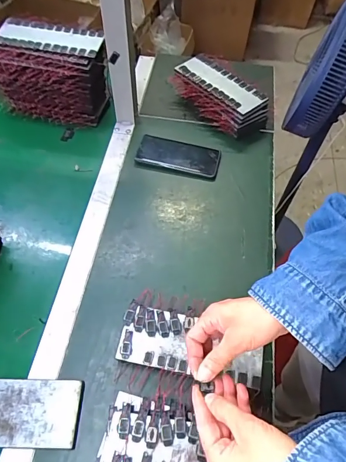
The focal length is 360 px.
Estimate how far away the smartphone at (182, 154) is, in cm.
73.5
